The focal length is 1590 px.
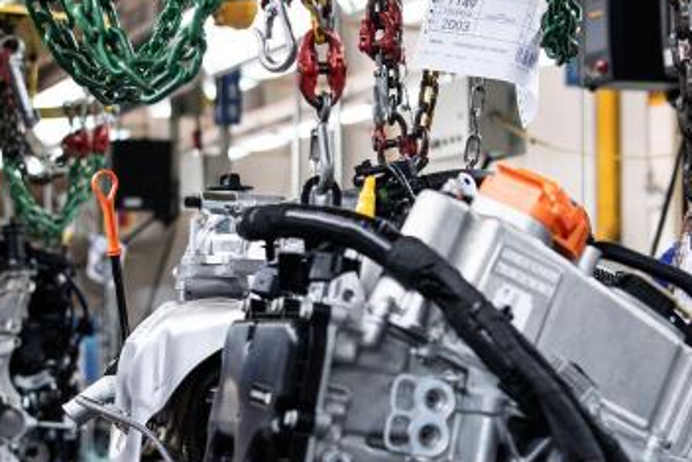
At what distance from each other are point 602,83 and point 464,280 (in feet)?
11.4

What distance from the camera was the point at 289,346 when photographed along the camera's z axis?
65.2 inches

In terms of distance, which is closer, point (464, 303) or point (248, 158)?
point (464, 303)

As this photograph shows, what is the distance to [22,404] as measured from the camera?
5.62 metres

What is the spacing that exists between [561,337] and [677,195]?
24.6ft

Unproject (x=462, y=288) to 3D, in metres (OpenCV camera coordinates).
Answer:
(0.12, 0.06, 1.65)

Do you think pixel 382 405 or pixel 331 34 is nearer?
pixel 382 405

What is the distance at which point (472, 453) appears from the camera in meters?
1.71

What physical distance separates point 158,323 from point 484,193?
499mm

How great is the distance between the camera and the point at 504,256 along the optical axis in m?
1.72

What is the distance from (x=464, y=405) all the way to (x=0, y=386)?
13.5 feet

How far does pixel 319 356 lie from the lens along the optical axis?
167cm

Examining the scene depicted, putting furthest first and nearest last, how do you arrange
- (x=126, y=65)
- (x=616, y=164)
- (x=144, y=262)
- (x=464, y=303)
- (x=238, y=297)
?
(x=144, y=262), (x=616, y=164), (x=126, y=65), (x=238, y=297), (x=464, y=303)

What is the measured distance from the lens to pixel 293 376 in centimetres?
166

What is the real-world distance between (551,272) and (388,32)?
3.22 feet

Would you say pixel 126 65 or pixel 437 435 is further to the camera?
pixel 126 65

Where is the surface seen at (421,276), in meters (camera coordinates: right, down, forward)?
(0.08, 0.05, 1.65)

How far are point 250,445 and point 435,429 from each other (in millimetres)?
199

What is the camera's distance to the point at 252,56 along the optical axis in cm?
758

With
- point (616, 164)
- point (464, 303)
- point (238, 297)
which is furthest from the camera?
point (616, 164)

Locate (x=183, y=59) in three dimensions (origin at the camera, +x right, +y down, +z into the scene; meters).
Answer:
(-0.27, -0.29, 2.74)

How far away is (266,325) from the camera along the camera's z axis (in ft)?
5.54

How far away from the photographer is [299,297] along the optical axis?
5.66ft
